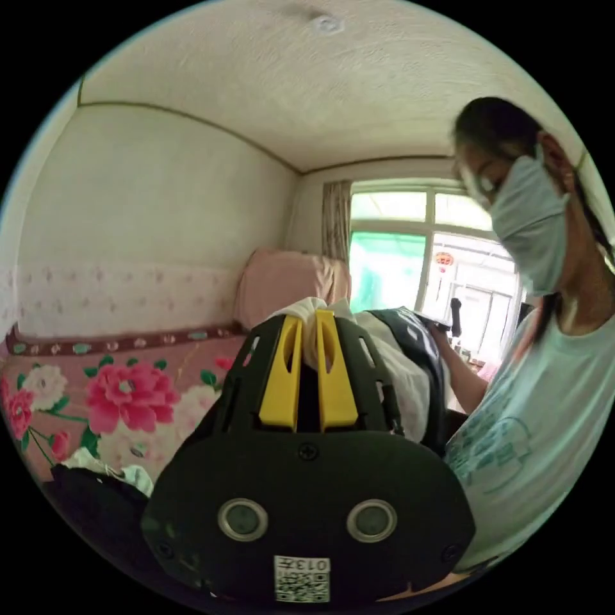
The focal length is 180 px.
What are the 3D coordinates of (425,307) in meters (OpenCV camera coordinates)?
(1.219, -0.065, 1.694)

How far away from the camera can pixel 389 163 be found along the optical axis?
1.593 metres

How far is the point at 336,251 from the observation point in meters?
1.922

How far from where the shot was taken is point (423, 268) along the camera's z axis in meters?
1.651

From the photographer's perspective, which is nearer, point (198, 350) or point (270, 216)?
point (198, 350)

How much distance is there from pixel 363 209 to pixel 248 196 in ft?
4.630

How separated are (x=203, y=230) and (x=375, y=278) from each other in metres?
1.900

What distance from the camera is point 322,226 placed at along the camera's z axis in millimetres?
1999

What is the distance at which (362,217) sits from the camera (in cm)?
202.7

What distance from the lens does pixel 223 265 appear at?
1.689 m

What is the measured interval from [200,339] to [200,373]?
0.512 metres

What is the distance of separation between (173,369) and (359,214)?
8.050 feet

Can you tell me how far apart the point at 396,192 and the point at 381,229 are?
566mm

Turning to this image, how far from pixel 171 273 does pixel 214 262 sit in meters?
0.448

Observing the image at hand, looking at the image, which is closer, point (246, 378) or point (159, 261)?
point (246, 378)

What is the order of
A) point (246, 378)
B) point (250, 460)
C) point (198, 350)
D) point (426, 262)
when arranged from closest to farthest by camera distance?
point (250, 460) < point (246, 378) < point (198, 350) < point (426, 262)

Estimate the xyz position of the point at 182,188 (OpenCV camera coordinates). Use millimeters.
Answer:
(-1180, -1159, 1176)

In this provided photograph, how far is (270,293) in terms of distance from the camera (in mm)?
1677

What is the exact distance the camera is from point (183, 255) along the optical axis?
1.354 meters

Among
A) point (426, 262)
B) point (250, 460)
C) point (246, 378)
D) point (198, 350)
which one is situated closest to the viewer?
point (250, 460)

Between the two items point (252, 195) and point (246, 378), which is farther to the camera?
point (252, 195)

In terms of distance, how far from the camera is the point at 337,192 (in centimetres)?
191.5

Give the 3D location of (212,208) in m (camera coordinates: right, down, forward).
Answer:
(-0.968, -1.035, 1.456)
